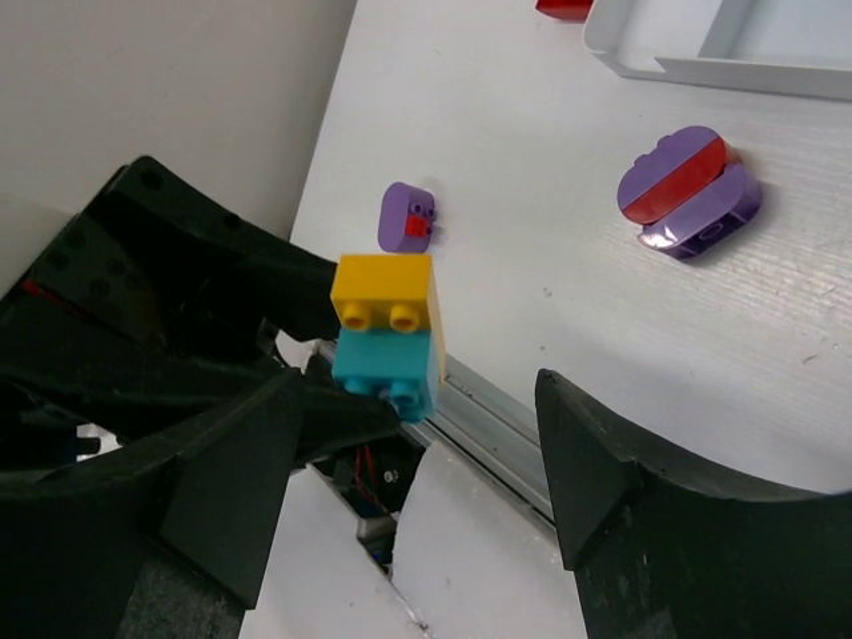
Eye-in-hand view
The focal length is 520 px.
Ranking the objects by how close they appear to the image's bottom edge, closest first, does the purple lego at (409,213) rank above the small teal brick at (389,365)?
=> no
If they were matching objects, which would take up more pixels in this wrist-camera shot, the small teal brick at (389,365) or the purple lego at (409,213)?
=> the small teal brick
